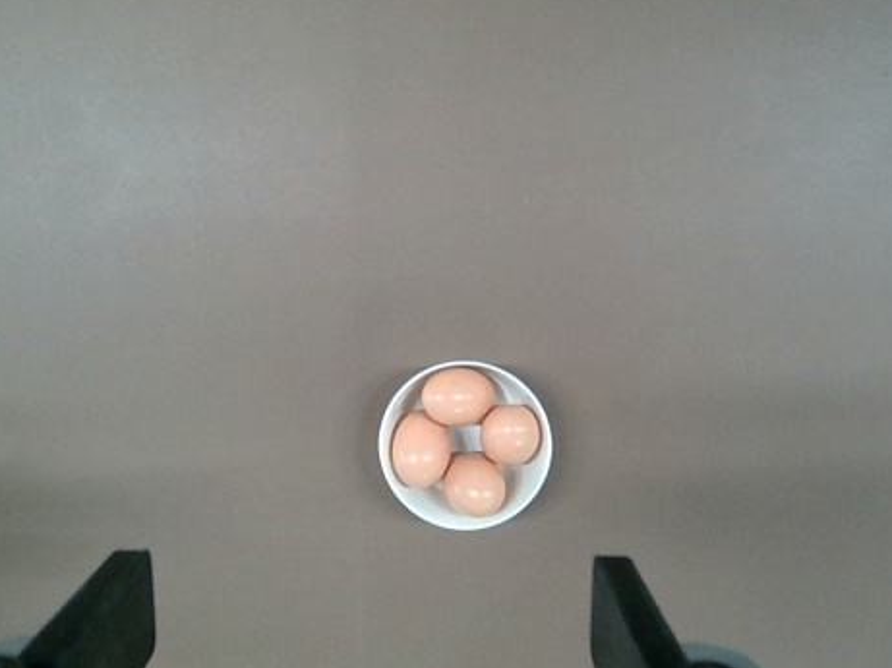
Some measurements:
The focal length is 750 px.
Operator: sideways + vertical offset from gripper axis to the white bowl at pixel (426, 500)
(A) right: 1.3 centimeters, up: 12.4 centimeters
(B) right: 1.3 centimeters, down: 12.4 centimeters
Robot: B
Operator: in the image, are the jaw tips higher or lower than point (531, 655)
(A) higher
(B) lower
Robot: A
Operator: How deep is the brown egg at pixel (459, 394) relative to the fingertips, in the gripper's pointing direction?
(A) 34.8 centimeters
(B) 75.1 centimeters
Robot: A
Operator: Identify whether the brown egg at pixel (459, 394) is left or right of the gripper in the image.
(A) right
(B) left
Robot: A
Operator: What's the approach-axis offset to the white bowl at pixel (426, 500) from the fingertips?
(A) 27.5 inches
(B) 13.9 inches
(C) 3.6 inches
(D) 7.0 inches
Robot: B
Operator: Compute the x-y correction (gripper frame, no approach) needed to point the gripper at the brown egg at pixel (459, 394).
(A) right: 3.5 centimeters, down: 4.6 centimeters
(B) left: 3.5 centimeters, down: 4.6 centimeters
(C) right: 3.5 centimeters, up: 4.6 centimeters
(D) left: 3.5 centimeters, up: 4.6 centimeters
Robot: A
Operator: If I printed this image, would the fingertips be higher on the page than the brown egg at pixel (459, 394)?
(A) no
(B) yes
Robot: A
